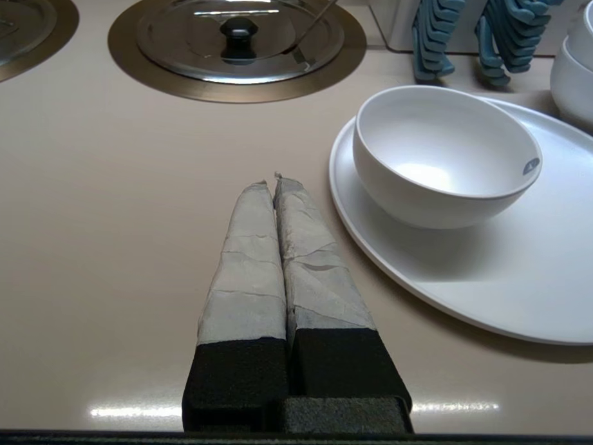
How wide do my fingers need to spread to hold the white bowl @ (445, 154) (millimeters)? 113 millimeters.
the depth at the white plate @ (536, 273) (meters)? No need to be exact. 0.28 meters.
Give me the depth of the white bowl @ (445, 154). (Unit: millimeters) 323 millimeters.
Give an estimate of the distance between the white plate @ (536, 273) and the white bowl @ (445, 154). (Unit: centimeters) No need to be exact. 10 centimeters.
